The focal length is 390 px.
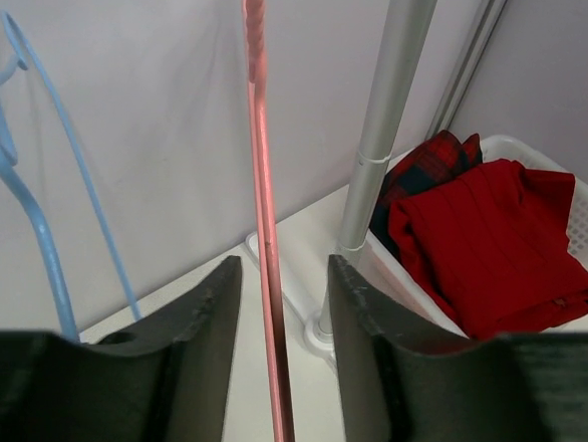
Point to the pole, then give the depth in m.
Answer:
[390,106], 0.210 m

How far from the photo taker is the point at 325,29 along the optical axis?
1.424 feet

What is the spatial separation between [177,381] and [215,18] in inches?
13.87

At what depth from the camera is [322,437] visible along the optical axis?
1.525 feet

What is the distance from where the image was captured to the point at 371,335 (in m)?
0.076

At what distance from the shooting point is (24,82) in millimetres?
285

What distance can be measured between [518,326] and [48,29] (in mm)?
532

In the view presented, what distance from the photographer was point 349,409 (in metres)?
0.097

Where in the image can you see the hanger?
[266,227]

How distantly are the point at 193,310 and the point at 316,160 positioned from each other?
53.8 cm

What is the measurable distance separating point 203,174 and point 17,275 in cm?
22.8

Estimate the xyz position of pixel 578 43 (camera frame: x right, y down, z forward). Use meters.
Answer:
(0.393, -0.244, 0.535)

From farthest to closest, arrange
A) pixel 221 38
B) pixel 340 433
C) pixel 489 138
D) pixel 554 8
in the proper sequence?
pixel 489 138, pixel 554 8, pixel 340 433, pixel 221 38

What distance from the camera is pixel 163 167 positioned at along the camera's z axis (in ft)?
1.403

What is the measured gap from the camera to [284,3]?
37.8cm

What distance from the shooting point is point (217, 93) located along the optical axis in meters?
0.404

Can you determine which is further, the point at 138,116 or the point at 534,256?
the point at 534,256

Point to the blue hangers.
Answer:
(49, 266)

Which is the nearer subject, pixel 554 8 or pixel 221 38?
pixel 221 38

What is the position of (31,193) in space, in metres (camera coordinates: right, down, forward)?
(-0.241, -0.026, 0.351)
